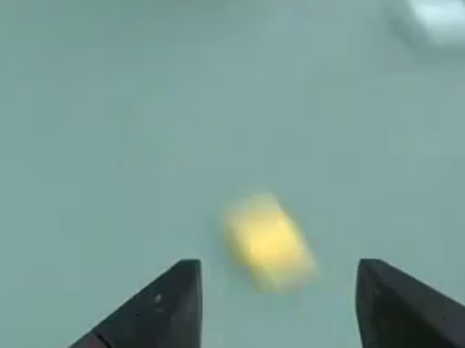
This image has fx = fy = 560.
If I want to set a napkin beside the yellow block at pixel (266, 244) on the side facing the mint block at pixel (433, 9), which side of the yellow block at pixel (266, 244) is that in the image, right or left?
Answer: right
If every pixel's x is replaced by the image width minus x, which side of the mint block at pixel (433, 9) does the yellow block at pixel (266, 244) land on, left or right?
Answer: right
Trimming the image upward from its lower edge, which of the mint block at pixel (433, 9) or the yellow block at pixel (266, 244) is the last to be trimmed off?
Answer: the mint block
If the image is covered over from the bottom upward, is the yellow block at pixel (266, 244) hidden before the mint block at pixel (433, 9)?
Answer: yes
